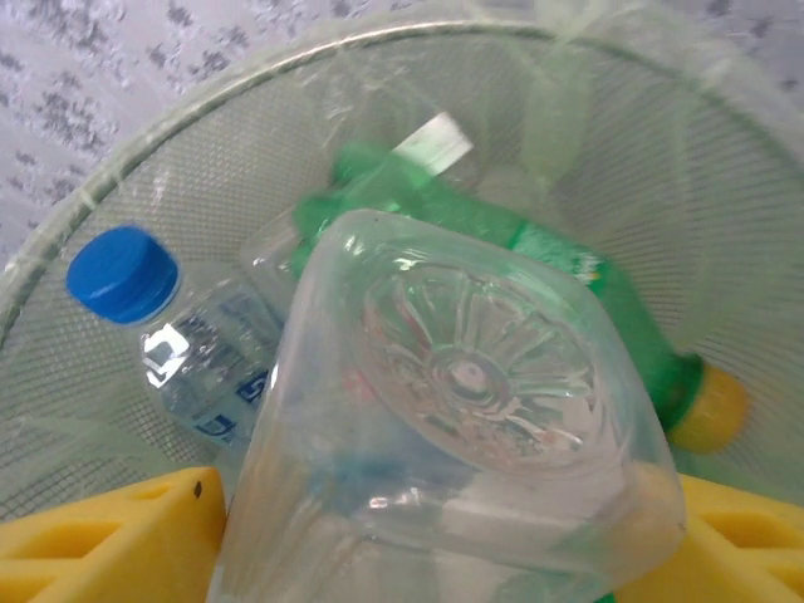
where is the blue-capped bottle relative to the camera? answer as x, y, z in inches, using x right, y down, z forward. -2.9, 0.4, 7.2
Locate the blue label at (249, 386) relative to the gripper fingertips. Express the answer as x, y, z in inches on the camera axes x right, y down, z forward. -2.4, -0.1, 3.7
